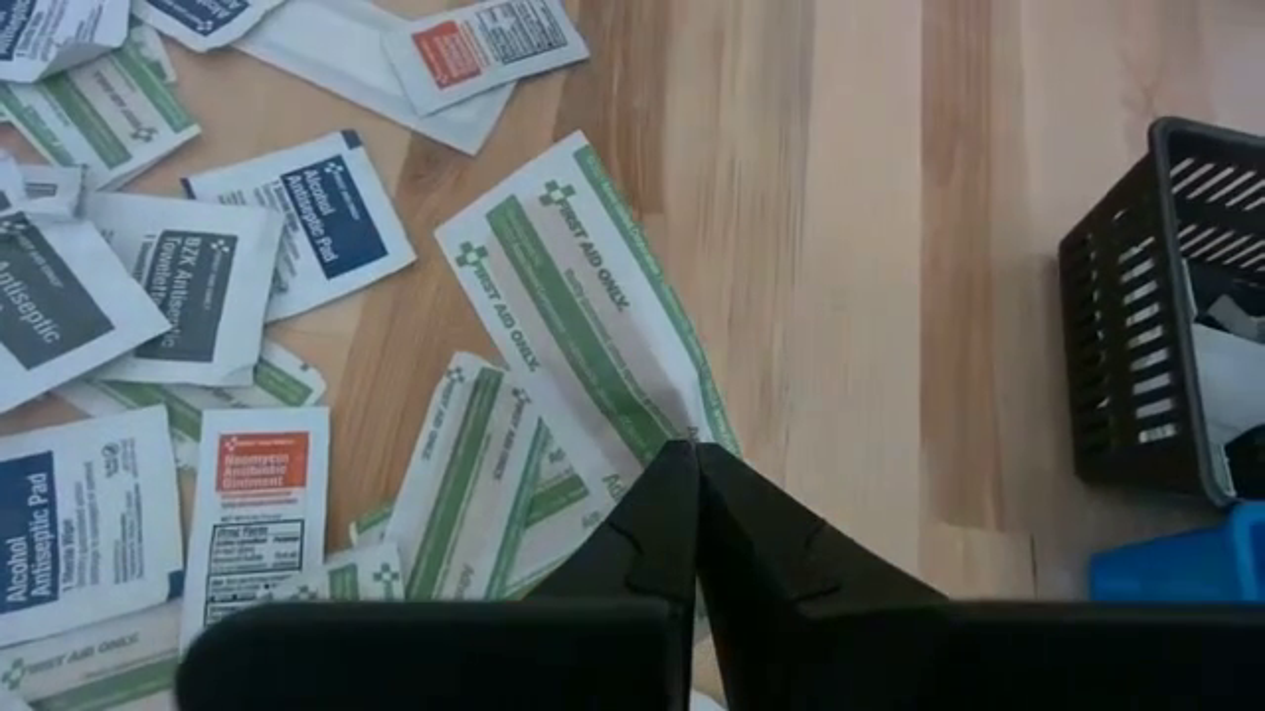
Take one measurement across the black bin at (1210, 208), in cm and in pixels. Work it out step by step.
Actual span ~ 10.4 cm
Edge pixels: (1162, 119), (1162, 488)
Apparent span = 488 - 119 = 369 px
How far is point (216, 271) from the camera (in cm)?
17.4
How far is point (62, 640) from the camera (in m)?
0.15
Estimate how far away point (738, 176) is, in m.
0.22
